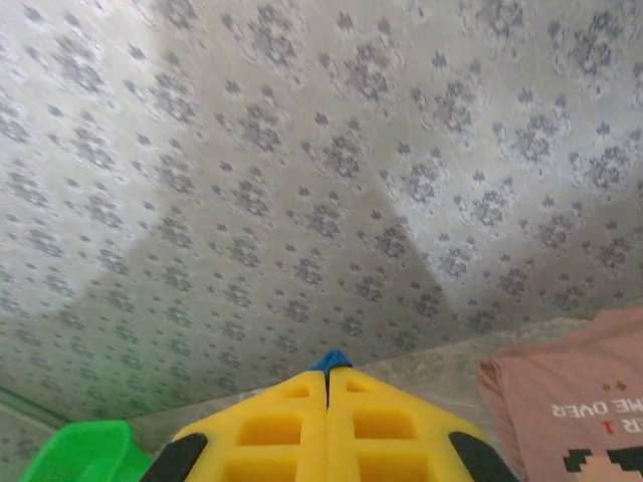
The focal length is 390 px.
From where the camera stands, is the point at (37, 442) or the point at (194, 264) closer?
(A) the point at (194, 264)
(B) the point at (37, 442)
(A)
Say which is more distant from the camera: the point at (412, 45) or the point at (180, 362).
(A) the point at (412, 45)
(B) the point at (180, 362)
(B)
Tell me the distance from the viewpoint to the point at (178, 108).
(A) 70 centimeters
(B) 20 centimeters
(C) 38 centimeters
(C)
